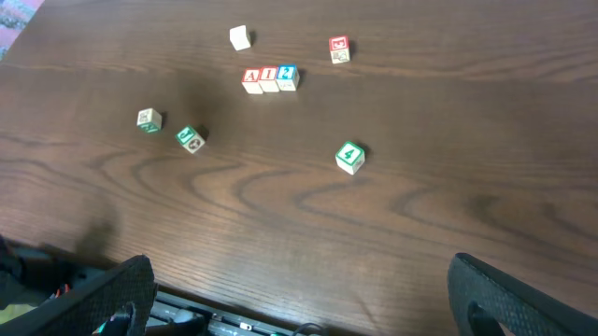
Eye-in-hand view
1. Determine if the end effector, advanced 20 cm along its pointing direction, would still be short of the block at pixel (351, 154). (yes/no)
Yes.
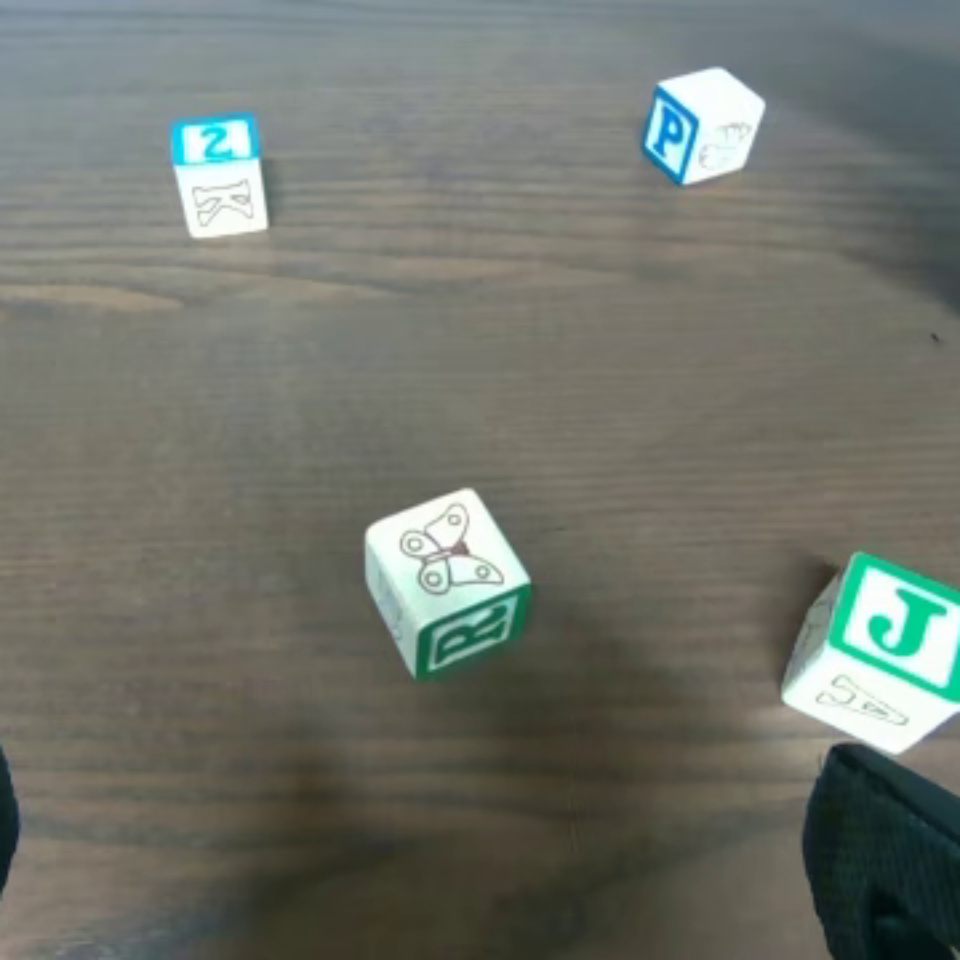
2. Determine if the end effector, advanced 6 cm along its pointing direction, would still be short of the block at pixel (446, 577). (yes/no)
Yes.
